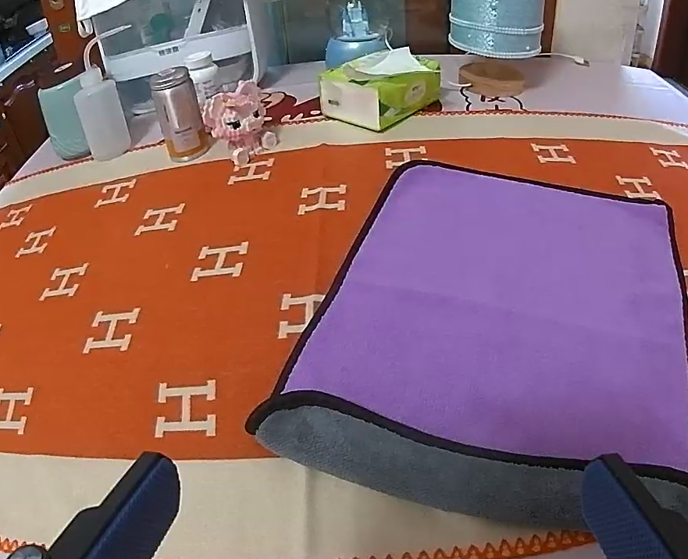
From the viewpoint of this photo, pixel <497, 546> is 0.23 meters away.
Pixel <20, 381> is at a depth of 0.35 meters.
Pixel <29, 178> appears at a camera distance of 0.62 meters.
